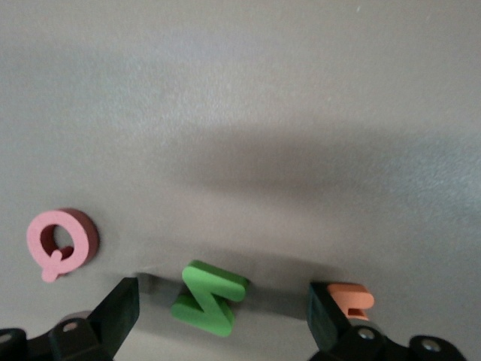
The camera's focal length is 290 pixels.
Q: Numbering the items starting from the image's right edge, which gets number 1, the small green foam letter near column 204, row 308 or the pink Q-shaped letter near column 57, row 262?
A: The small green foam letter.
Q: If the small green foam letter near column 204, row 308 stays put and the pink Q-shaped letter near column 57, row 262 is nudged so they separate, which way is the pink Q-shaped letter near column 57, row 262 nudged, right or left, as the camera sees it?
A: Left.
